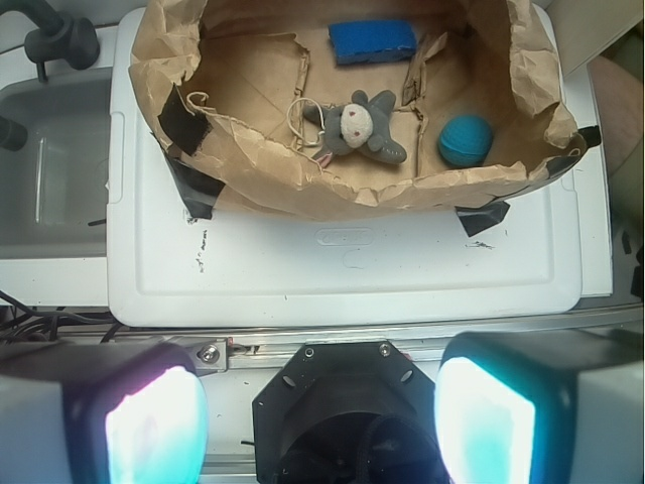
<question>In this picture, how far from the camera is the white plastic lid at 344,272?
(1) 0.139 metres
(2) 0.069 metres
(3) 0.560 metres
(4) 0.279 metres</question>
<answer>4</answer>
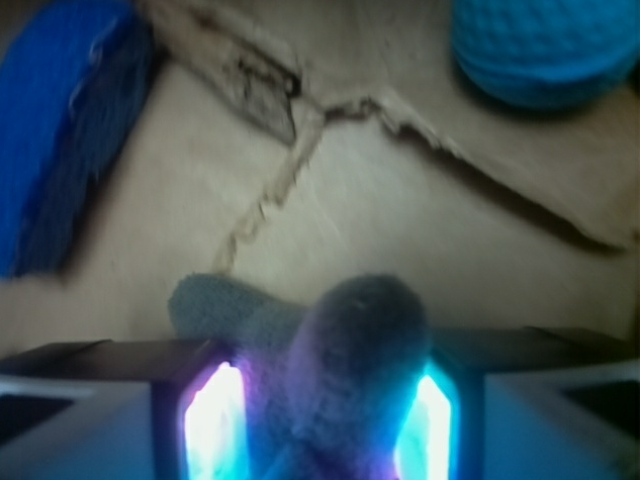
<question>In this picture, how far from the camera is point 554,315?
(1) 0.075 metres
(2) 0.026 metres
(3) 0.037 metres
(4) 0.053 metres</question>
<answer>1</answer>
